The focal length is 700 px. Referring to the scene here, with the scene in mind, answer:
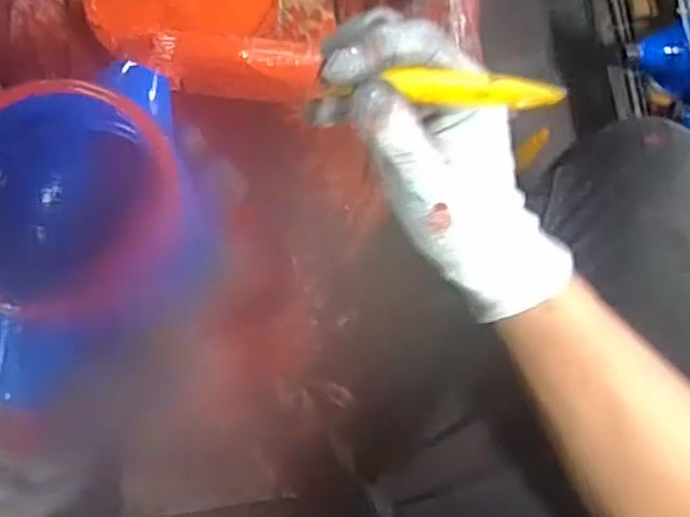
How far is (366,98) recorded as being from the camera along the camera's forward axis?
269 mm

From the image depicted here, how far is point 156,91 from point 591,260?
1.057 feet

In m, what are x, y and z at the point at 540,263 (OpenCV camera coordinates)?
(0.094, 0.000, 0.356)

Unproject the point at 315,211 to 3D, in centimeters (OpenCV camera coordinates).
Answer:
(-3.5, -5.7, 79.5)

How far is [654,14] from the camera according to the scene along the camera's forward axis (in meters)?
0.804

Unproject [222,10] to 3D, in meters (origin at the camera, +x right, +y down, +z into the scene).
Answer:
(-0.101, -0.204, 0.546)

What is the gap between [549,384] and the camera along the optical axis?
1.210ft

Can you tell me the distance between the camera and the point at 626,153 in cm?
47.5

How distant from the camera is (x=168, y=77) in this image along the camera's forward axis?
0.877 feet

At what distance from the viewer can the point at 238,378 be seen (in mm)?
799

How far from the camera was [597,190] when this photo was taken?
47.9cm

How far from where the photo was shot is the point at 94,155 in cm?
28.7

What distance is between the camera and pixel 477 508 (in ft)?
1.552

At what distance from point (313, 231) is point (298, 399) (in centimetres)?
18.5

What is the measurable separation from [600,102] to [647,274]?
1.658 feet
